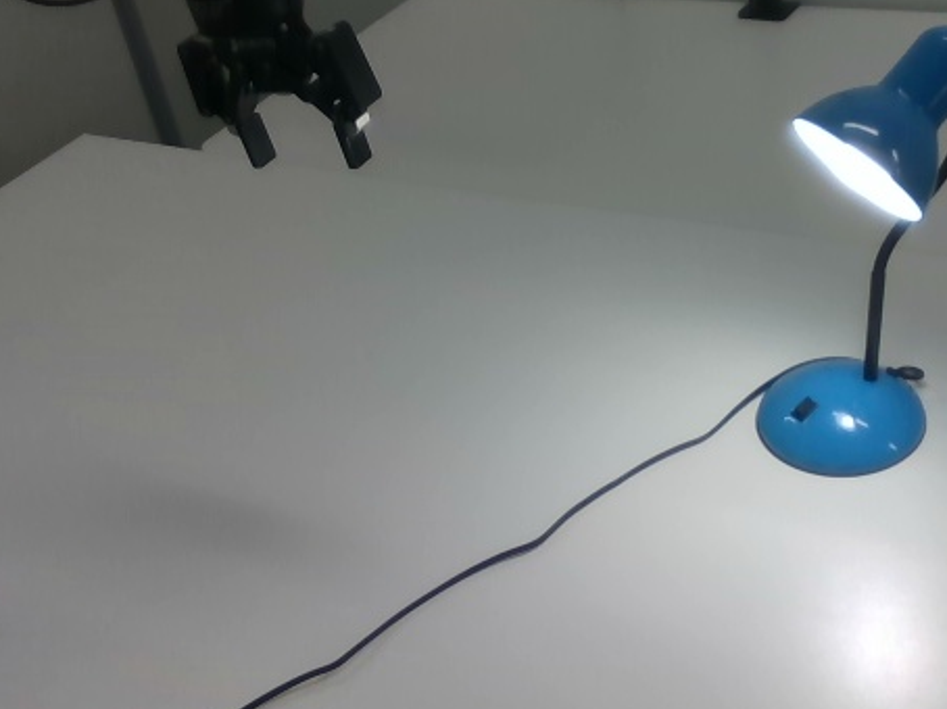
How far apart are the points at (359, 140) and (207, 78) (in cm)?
12.7
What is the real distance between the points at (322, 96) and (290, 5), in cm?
6.5
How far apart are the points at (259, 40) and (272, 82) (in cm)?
3.2
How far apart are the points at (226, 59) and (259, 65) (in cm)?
3.8
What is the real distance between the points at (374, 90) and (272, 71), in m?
0.07
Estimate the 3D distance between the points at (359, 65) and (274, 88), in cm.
7.0
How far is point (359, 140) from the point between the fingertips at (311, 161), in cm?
5.9
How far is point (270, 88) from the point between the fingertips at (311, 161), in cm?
6.7
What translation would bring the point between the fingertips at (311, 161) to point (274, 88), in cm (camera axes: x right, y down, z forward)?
-1.7, -4.8, -4.3
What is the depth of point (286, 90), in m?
0.89
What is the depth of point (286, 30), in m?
0.86
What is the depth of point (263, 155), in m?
0.95
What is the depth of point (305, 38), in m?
0.86
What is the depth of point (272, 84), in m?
0.89
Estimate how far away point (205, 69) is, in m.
0.92
